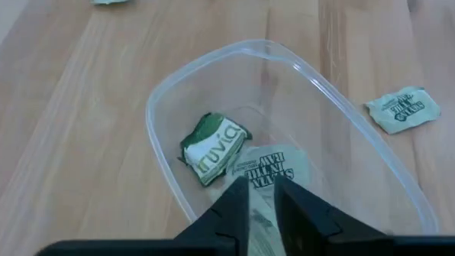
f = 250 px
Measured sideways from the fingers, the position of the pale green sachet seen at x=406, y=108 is 5 inches right.
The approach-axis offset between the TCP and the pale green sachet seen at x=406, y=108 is 4 inches.
